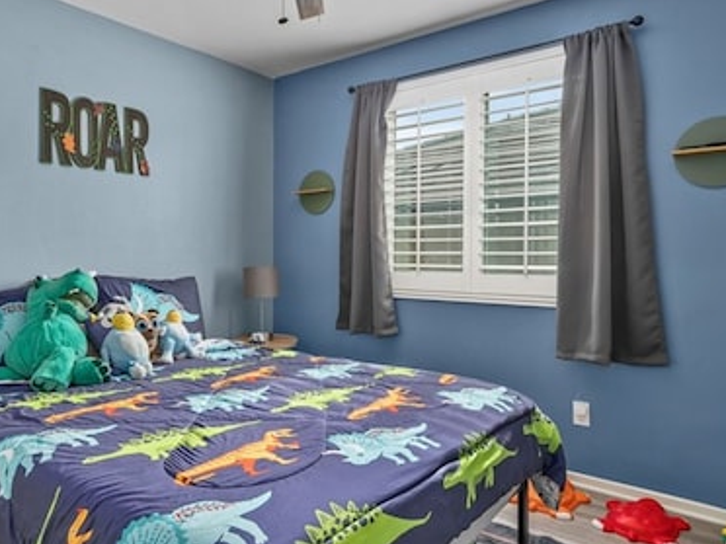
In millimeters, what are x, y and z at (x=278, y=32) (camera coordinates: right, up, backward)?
(-554, 1524, -3443)

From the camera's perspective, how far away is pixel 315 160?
4118mm

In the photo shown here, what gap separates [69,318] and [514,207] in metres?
2.47

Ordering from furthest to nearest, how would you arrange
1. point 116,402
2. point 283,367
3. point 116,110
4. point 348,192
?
point 348,192 → point 116,110 → point 283,367 → point 116,402

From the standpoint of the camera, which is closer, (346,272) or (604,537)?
(604,537)

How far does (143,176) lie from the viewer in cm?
331

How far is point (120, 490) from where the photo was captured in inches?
48.6

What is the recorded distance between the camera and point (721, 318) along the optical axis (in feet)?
9.42

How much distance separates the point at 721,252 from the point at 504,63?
1470 mm

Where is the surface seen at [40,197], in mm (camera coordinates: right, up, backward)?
(-1750, 401, -2755)

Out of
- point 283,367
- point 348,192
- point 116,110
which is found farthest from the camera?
point 348,192

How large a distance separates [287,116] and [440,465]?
10.8ft

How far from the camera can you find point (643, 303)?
2.98 meters

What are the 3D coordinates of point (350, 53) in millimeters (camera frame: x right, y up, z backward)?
(-114, 1538, -3902)

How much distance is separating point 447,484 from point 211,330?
2642 millimetres

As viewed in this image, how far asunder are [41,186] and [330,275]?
2039 mm

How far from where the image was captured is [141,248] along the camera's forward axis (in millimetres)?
3327

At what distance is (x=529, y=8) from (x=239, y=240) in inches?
93.0

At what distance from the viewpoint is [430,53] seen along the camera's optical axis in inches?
143

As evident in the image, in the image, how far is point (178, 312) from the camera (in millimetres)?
2914

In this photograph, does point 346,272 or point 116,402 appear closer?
point 116,402

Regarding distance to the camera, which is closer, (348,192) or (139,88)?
(139,88)

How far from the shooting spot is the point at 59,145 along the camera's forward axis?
283 cm
